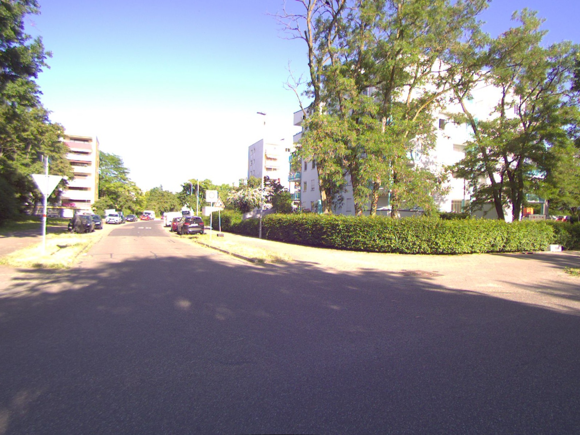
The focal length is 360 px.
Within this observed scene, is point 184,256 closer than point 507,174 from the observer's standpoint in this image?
Yes

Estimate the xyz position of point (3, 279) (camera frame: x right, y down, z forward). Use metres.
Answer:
(-6.57, 1.37, 8.04)

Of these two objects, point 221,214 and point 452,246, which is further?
point 221,214

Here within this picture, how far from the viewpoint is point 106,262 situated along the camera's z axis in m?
11.5

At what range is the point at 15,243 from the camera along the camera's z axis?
49.1 ft

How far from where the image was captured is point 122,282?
810 cm

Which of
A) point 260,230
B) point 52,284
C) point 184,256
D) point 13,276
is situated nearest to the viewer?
point 52,284

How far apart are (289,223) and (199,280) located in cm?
1290

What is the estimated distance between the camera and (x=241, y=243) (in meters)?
18.5

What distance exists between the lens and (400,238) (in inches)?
616

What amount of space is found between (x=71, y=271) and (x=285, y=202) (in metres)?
31.7

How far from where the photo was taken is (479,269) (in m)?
11.8

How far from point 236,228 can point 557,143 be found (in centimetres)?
2409

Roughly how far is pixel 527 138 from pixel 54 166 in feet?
136

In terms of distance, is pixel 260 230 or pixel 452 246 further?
pixel 260 230

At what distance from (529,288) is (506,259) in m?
5.68

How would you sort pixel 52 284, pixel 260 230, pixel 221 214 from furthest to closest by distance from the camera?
pixel 221 214, pixel 260 230, pixel 52 284

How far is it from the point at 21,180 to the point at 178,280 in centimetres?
3650

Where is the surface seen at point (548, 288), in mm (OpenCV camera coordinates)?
(6465, 1717, 9071)

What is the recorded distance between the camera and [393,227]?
51.4ft

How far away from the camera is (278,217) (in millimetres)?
22545

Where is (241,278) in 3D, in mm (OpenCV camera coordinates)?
(-1201, 1478, 8877)

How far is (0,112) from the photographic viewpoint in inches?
582
